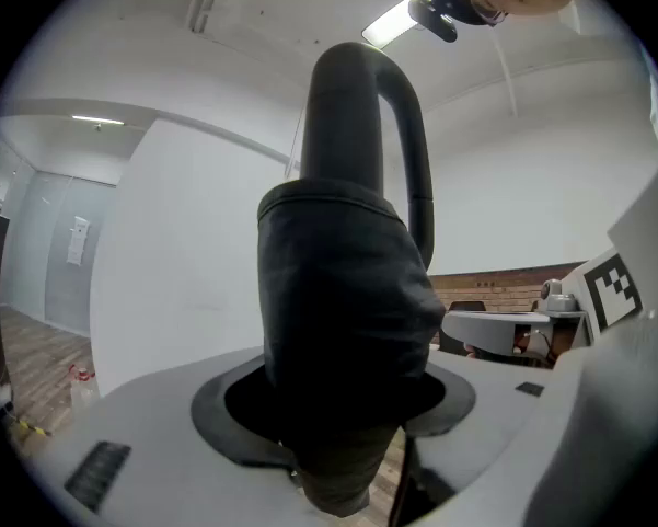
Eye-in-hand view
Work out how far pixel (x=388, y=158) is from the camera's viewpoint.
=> 2.2 m
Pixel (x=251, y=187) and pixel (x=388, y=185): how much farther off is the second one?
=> 1.0 m
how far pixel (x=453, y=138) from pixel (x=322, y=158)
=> 2.7 m
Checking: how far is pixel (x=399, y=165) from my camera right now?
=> 2.2 m
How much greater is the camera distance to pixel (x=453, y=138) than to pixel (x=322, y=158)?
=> 1.5 m
